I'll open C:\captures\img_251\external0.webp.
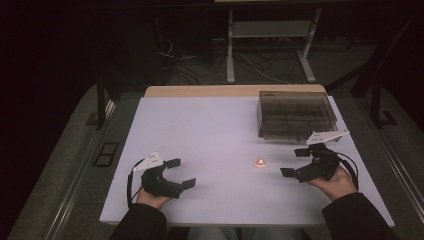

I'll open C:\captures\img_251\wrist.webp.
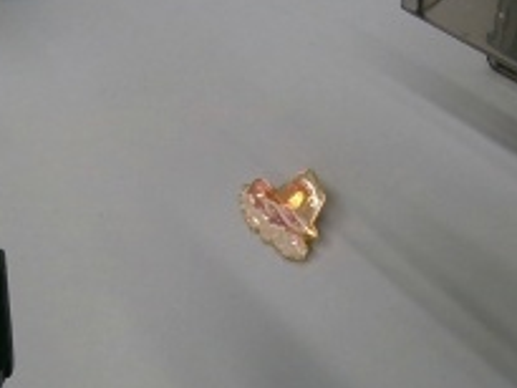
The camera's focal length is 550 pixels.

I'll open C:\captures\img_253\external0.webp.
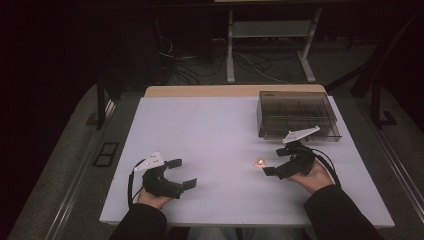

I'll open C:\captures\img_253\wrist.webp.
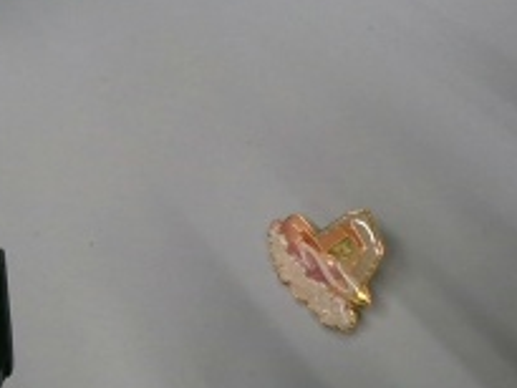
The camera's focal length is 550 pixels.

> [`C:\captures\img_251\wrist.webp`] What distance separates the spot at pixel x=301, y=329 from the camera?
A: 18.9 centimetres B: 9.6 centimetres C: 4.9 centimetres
A
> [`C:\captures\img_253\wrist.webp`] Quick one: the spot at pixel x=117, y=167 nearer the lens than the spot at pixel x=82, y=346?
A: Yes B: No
B
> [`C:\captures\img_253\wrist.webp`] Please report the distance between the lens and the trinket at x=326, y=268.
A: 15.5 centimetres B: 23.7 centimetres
A
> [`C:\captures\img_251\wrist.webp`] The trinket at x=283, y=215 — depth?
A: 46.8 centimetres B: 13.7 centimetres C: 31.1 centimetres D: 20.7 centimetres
D
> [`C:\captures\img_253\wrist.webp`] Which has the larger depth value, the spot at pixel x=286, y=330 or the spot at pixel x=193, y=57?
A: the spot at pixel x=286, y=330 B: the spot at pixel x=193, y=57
B
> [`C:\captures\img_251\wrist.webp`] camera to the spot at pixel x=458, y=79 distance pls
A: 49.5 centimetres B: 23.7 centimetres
B
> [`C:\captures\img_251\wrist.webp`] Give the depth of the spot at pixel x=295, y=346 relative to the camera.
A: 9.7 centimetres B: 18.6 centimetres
B
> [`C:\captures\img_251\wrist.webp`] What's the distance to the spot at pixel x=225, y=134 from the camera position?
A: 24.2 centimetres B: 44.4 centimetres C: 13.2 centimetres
A
